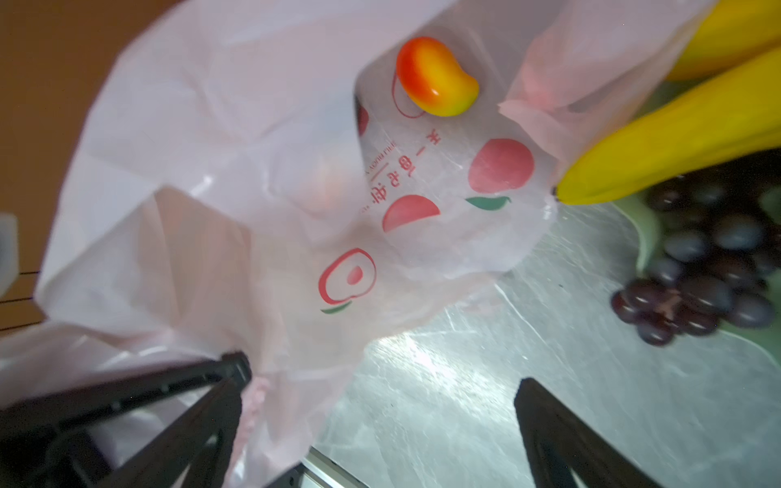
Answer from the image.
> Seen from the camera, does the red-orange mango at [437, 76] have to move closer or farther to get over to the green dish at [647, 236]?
closer
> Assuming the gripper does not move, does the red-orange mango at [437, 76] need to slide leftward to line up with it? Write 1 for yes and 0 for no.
1
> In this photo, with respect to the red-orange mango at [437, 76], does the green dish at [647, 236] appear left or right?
right
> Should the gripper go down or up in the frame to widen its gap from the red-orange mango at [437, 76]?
down
